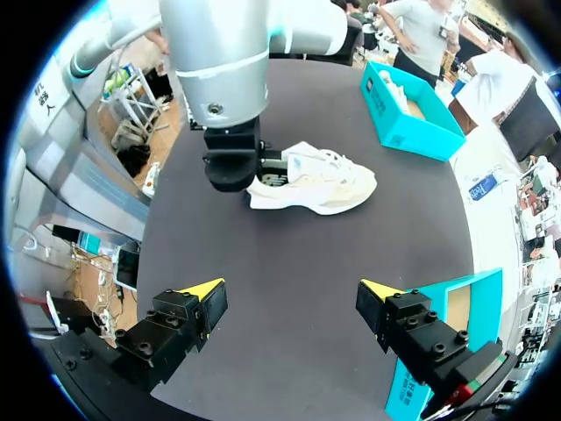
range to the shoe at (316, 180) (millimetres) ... 331
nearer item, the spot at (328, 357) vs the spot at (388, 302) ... spot at (388, 302)
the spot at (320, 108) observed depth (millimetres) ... 527
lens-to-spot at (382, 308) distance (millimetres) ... 76
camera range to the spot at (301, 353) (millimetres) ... 299
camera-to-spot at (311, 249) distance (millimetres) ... 374
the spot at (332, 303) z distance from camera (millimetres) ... 338
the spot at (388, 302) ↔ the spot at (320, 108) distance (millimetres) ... 602
